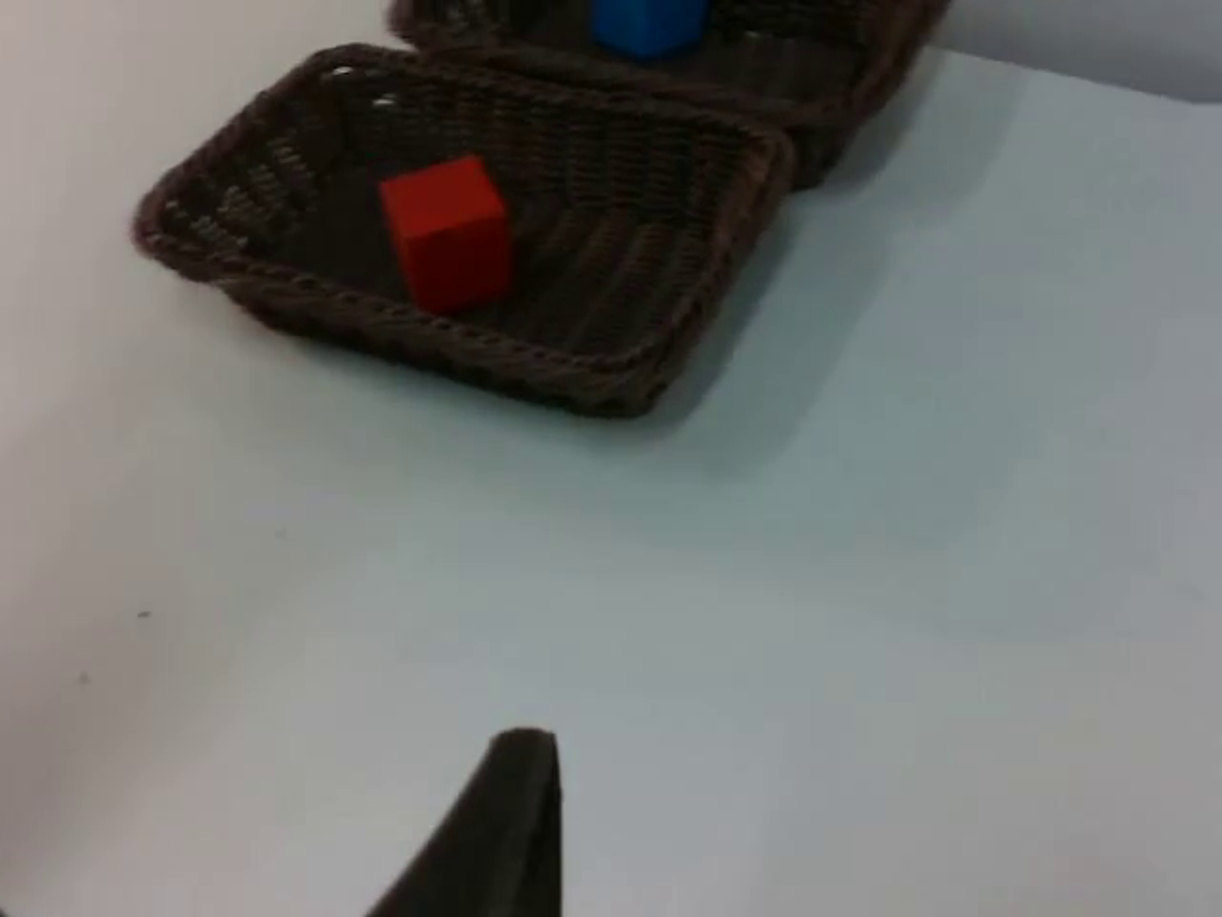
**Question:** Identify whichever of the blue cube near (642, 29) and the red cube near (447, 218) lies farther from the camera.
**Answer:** Checking the blue cube near (642, 29) against the red cube near (447, 218), the farther from the camera turns out to be the blue cube.

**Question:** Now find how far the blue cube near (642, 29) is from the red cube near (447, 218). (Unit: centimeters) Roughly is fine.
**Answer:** A string stretched from the red cube near (447, 218) to the blue cube near (642, 29) would measure 22 cm.

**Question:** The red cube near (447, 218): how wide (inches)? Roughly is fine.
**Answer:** Edge to edge, the red cube near (447, 218) spans 2 in.

